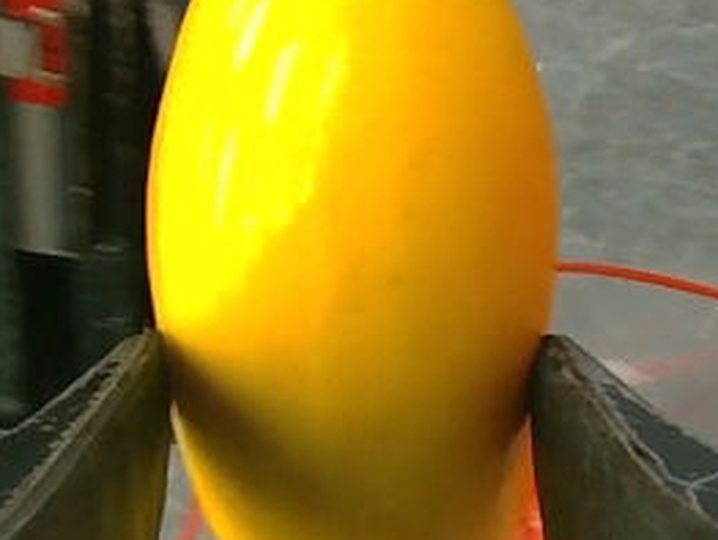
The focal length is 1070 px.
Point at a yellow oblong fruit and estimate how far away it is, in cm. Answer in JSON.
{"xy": [354, 168], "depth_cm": 12.1}
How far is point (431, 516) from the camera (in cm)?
13.9
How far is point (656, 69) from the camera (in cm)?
55.1
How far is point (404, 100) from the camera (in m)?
0.121
